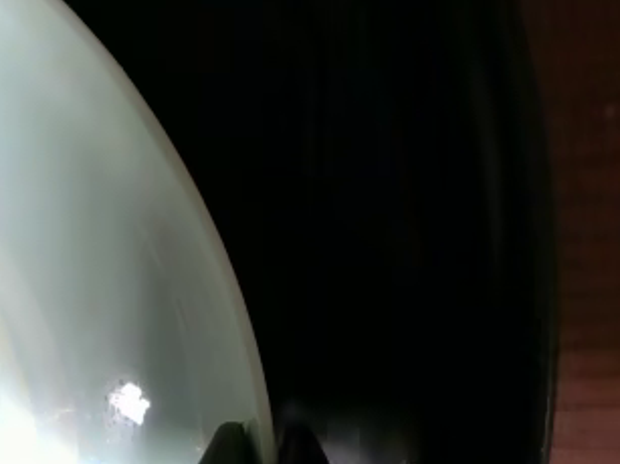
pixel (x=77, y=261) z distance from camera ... 0.102 m.
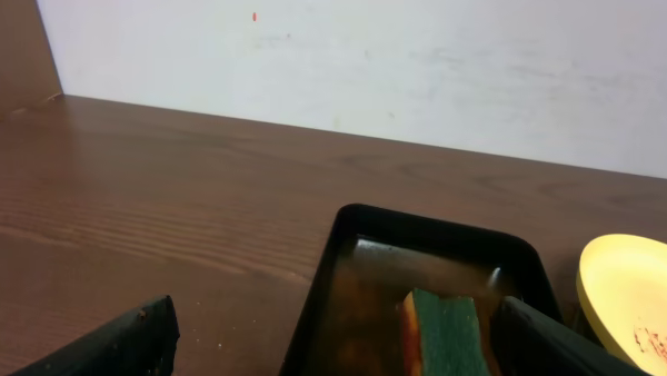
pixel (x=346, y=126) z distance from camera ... 0.609 m.
